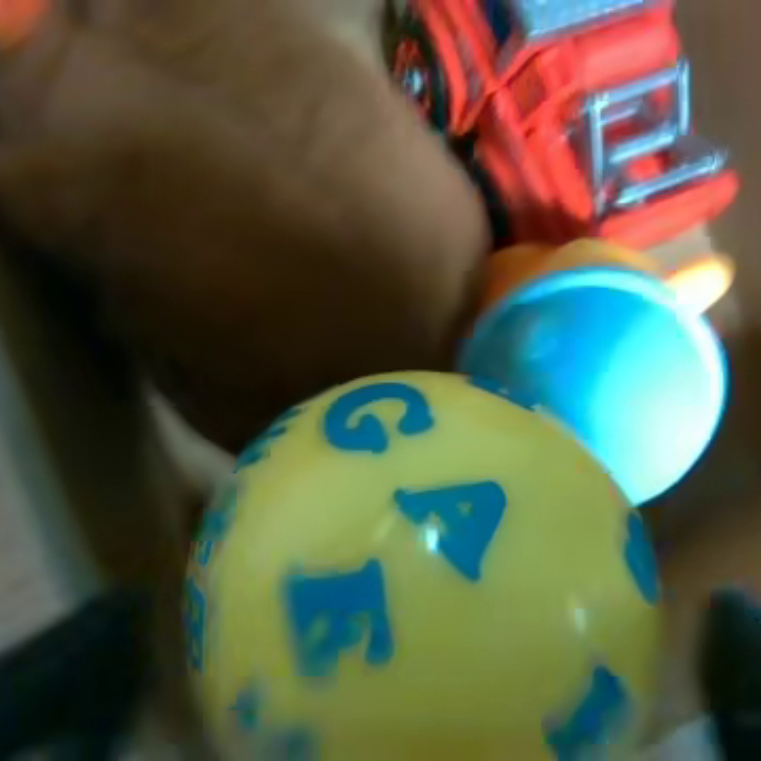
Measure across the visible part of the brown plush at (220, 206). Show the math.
Actual size ~ 6.4 cm
Opposite edges: (108, 308), (376, 66)
Size in pixels = sqrt((376 - 108)**2 + (308 - 66)**2) = 361 px
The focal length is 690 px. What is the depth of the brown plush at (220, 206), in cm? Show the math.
Distance from the camera = focal length * actual size / size in pixels = 690 * 6.4 / 361 = 12.2 cm
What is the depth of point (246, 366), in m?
0.12
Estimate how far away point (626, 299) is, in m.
0.12
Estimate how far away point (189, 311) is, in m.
0.12
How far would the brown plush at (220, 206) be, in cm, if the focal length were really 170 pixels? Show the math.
Distance from the camera = focal length * actual size / size in pixels = 170 * 6.4 / 361 = 3.0 cm
